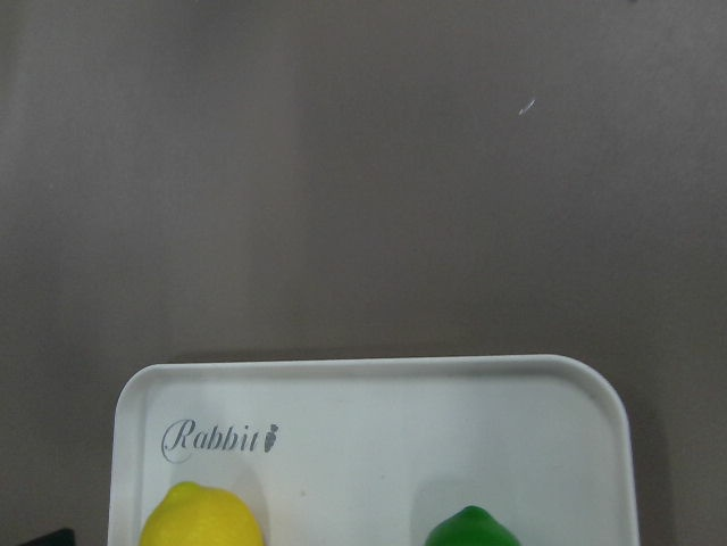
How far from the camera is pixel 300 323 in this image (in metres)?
0.323

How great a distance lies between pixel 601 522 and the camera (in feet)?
0.811

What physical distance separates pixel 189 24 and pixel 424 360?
30.6 cm

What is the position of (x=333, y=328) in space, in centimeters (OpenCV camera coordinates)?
(-1.9, 3.4, 31.4)

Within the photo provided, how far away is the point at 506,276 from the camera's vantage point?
0.283 m

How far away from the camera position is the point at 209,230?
358 millimetres

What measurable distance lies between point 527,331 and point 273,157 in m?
0.196

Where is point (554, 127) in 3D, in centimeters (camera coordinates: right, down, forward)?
(10.3, -7.8, 28.6)

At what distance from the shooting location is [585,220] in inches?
10.76

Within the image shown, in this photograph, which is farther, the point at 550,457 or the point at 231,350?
the point at 231,350

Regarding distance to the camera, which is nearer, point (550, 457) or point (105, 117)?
point (550, 457)

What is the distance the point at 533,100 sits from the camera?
0.293m

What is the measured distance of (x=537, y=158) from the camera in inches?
11.29

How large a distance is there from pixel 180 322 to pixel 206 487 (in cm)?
11.0

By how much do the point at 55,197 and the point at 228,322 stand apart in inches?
7.81

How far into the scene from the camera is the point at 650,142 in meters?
0.268

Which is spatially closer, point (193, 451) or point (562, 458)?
point (562, 458)

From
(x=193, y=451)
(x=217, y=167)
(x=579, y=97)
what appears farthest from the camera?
(x=217, y=167)

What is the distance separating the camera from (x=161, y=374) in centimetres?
34.6

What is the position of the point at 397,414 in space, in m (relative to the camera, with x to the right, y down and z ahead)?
(0.018, 0.079, 0.290)

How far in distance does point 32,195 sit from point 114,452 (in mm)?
226

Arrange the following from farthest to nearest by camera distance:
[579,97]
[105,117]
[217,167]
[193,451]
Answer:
[105,117], [217,167], [193,451], [579,97]

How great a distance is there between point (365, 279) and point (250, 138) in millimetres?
131
